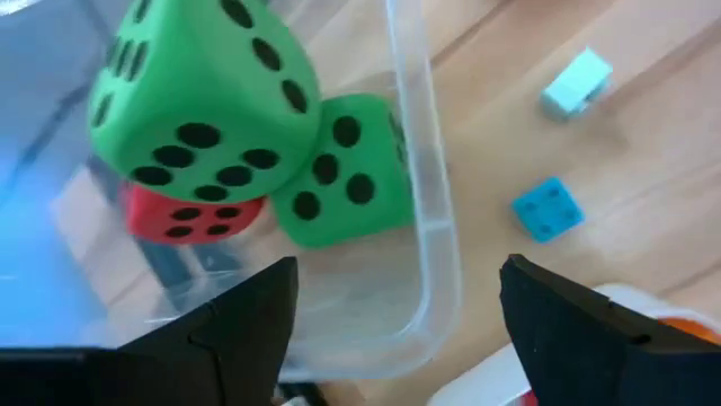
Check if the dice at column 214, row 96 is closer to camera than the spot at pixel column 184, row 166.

Yes.

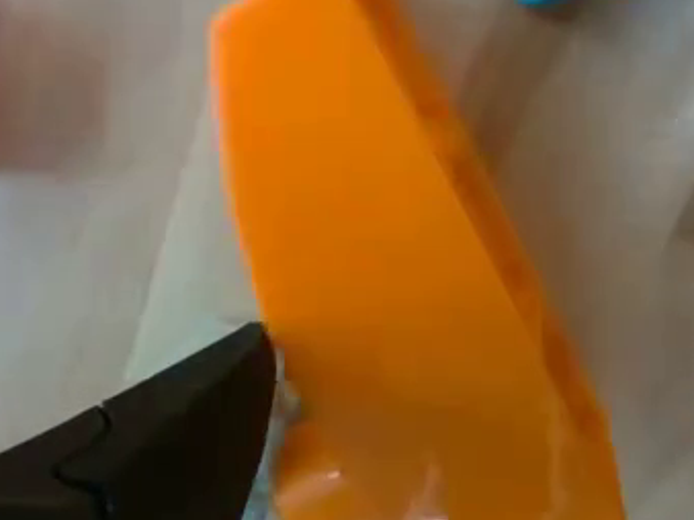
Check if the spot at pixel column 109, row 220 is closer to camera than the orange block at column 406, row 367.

No.

